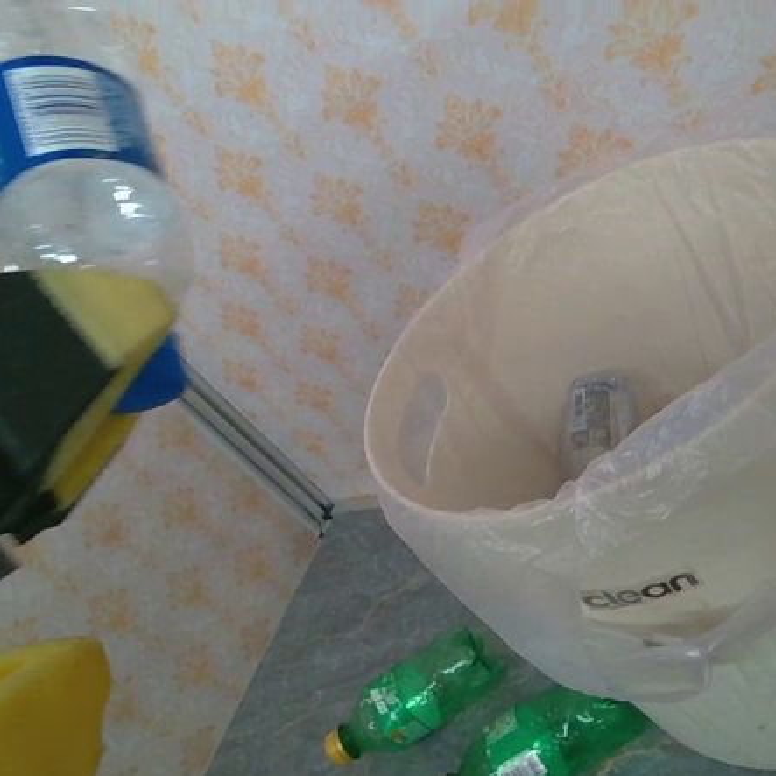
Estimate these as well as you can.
Suppose an object were set at the exact midpoint of the green bottle located at x=561, y=734 and the blue-capped bottle located at x=39, y=77. Would it show up right of the green bottle located at x=561, y=734 in the image?
no
In a mirrored copy of this image, which would be further right, the blue-capped bottle located at x=39, y=77 or the green bottle located at x=561, y=734?
the blue-capped bottle
